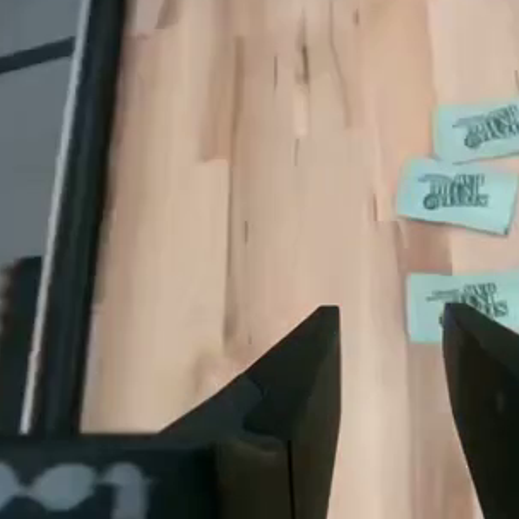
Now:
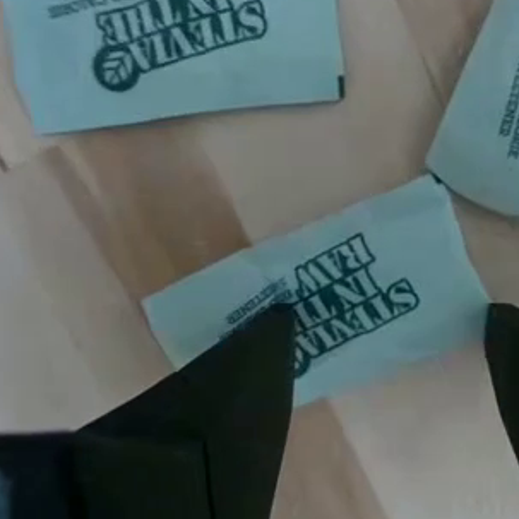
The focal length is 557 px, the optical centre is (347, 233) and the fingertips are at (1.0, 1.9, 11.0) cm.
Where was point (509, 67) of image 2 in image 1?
out of view
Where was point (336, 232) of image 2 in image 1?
[485, 279]
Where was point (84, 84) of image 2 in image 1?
[418, 204]
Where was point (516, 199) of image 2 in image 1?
out of view
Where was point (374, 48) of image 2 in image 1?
out of view
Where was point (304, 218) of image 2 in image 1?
[475, 271]
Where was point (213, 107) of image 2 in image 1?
[460, 224]
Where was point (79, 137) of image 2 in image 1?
[407, 220]
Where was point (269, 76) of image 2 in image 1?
[482, 220]
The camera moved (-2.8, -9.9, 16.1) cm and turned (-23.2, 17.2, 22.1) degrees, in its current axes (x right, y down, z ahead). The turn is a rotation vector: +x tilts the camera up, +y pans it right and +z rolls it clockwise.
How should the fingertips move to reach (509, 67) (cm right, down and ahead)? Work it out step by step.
In image 1: out of view, so can't triangulate
Estimated depth ≈ 10.0 cm
Right of the camera = (x - centre x) · depth / focal length = (509 - 347) · 10.0 / 557 = 2.9 cm
Down from the camera = (y - centre y) · depth / focal length = (67 - 233) · 10.0 / 557 = -3.0 cm
Offset = (right, down, depth) - fingertips = (2.9, -3.0, 10.0) - (1.0, 1.9, 11.0) = (1.9, -4.9, -1.0) cm
If I closed now, would that point be between the fingertips? no
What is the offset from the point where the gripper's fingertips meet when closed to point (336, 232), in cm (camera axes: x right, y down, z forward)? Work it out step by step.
In image 1: (485, 279)
Lens distortion: small
Corrected for the turn = (485, 279) rotated by (23.2, -17.2, -22.1) degrees = (282, 27)
Parallax in y = 27 - 232 = -205 px
Pixels from centre = 27 - 233 = -206 px
Depth = (focal length · move down - pixels from centre · move ahead) / parallax = (557 · (-9.9) - (-206) · 16.1) / (-205) = (-5514.3 - (-3316.6)) / (-205) = -2197.7 / (-205) = 10.7 cm
Right of the camera = (x - centre x) · depth / focal length = (336 - 347) · 10.7 / 557 = -0.2 cm
Down from the camera = (y - centre y) · depth / focal length = (232 - 233) · 10.7 / 557 = 0.0 cm
Offset = (right, down, depth) - fingertips = (-0.2, 0.0, 10.7) - (1.0, 1.9, 11.0) = (-1.2, -1.9, -0.3) cm
If I closed now, would that point be between the fingertips? no
